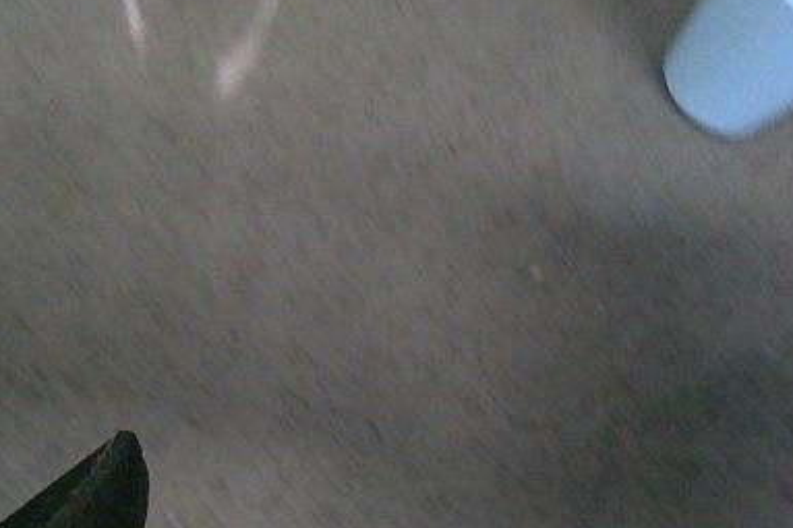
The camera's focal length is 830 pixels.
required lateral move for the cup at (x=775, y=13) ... Right
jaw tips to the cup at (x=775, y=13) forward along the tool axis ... 260 millimeters
